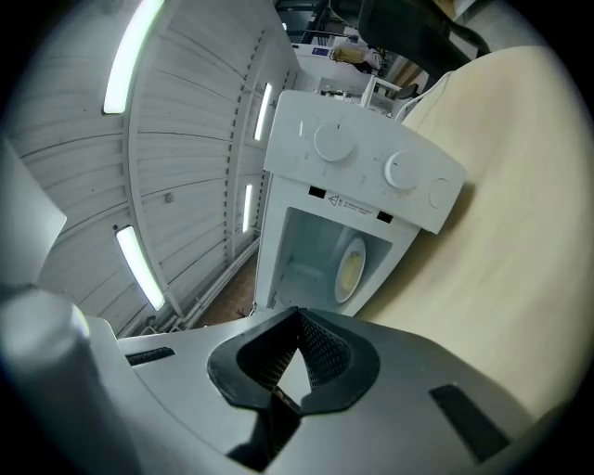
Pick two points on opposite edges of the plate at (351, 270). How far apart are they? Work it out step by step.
Actual size ≈ 15.3 cm
Edges: (339, 303), (361, 238)
Size in the image = √((361 - 339)² + (303 - 238)²) = 69 px
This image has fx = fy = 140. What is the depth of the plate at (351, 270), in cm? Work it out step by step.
Depth = focal length · actual size / size in the image = 140 · 15.3 / 69 = 31.0 cm
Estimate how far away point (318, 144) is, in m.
0.125
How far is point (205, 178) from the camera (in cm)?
205.7
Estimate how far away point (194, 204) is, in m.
1.969
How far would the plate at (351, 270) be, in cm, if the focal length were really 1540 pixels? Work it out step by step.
Depth = focal length · actual size / size in the image = 1540 · 15.3 / 69 = 341.5 cm
